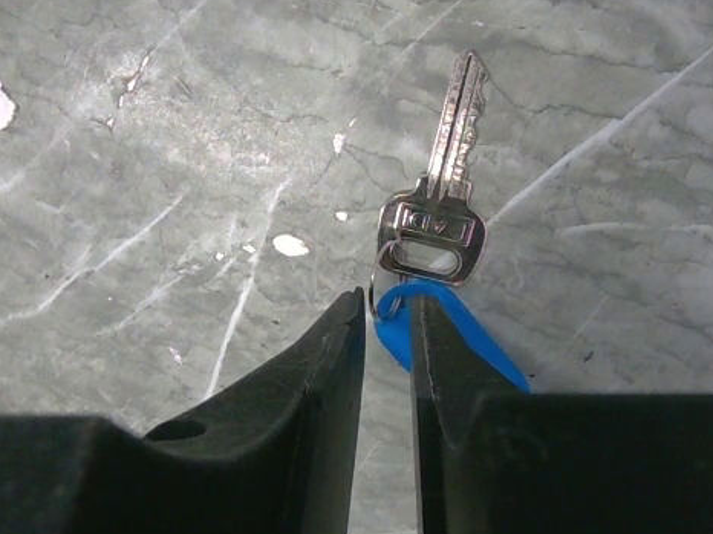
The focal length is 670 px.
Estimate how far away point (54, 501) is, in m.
0.031
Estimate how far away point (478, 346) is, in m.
0.160
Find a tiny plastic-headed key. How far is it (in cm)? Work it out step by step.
Pixel: (432, 227)
Edges: (422, 276), (468, 52)
Size in pixels = √((468 - 422)² + (276 - 52)²) = 229 px
Real size ≈ 5.2 cm
Depth = focal length · real size / size in pixels = 670 · 5.2 / 229 = 15.2 cm
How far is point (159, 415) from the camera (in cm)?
18.2
